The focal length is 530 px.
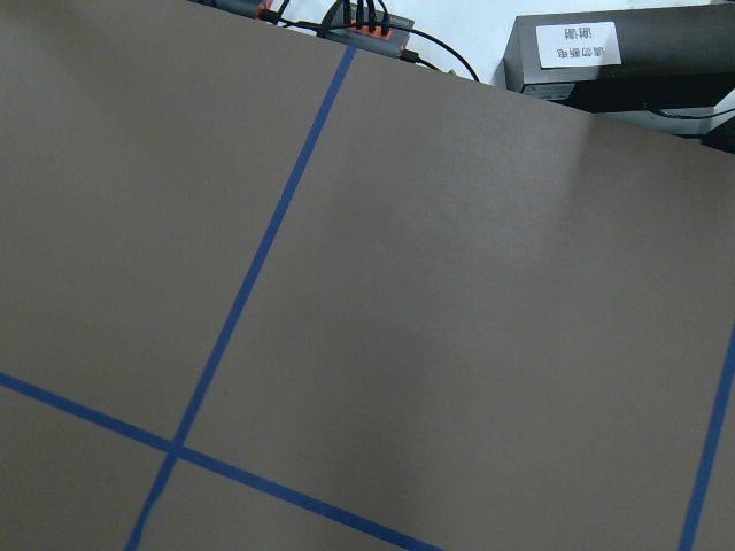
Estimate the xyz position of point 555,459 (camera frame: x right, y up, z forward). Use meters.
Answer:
(0.151, -0.150, 0.426)

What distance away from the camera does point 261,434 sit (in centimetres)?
43.9

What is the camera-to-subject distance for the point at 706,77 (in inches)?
21.12

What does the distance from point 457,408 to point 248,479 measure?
0.181 meters

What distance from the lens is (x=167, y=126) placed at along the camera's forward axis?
0.504 m

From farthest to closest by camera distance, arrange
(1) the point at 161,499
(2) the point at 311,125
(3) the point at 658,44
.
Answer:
(3) the point at 658,44 → (2) the point at 311,125 → (1) the point at 161,499

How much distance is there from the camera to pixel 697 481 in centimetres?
41.8

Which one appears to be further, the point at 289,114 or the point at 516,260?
the point at 289,114

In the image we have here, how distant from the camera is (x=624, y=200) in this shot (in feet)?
1.541

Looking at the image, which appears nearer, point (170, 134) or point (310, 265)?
point (310, 265)

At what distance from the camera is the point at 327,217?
1.569ft

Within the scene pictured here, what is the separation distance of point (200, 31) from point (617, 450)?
0.540 metres

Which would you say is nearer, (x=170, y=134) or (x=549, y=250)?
(x=549, y=250)

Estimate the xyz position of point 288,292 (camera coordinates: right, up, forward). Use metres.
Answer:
(-0.069, -0.016, 0.465)

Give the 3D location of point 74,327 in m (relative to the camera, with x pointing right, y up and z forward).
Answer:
(-0.259, -0.048, 0.466)

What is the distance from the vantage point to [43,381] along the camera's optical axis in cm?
45.7

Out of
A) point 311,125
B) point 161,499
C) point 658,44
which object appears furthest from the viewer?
point 658,44

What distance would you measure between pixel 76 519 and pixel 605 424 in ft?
1.439

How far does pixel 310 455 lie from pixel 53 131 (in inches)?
15.39

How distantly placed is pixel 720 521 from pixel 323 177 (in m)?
0.431

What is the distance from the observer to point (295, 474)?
43.2 centimetres

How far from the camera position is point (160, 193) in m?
0.490

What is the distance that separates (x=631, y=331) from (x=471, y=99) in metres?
0.251
